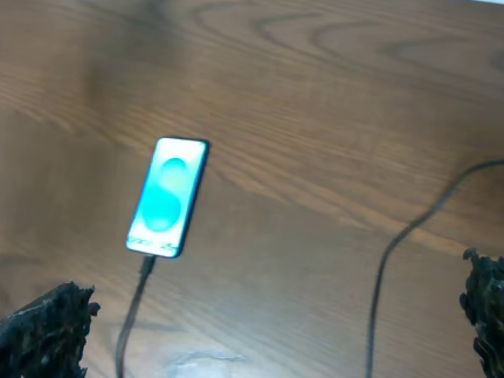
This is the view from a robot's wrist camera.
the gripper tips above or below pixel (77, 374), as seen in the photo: above
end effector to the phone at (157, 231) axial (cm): 33
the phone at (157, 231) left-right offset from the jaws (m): 0.13 left
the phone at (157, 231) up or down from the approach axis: down
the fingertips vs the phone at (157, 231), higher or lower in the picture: lower
